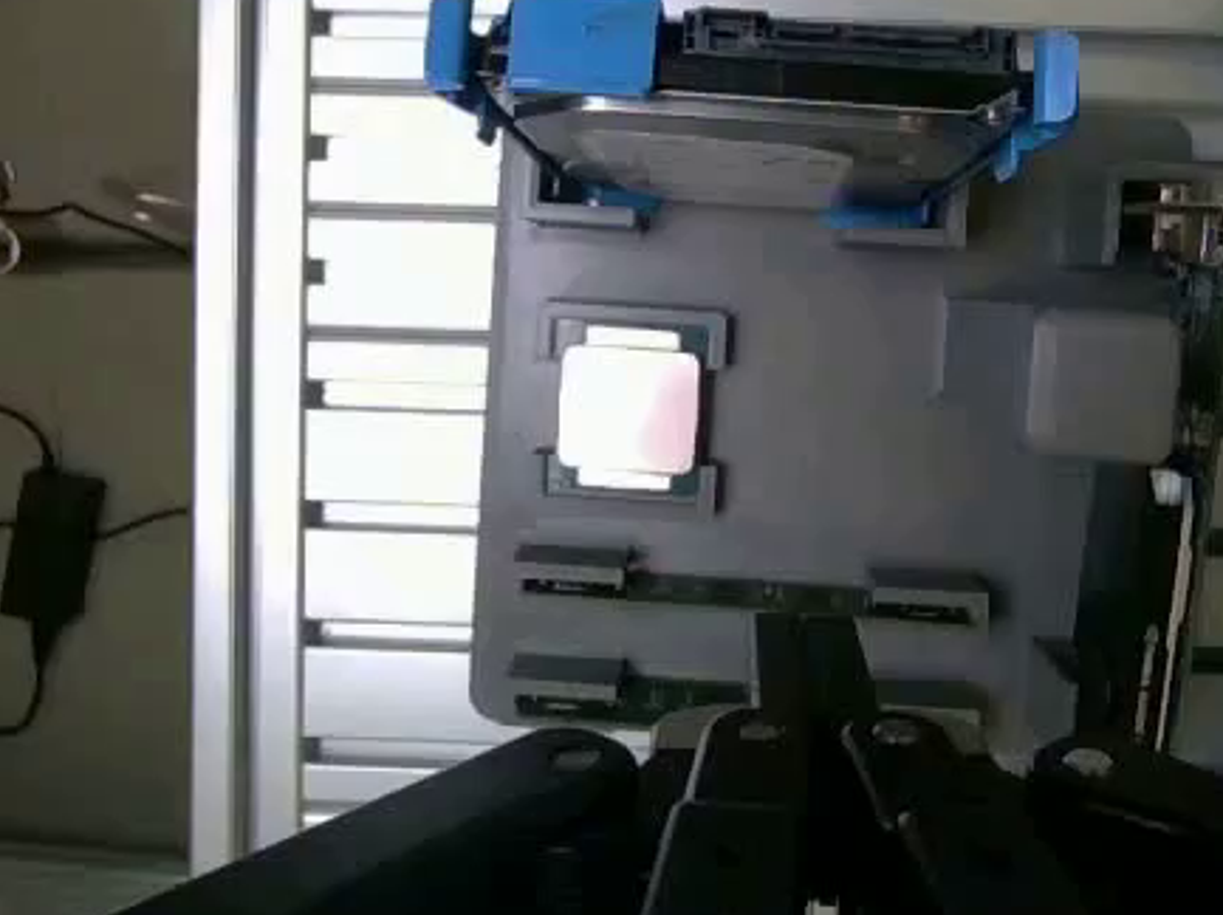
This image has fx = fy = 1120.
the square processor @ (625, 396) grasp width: 0.042 m
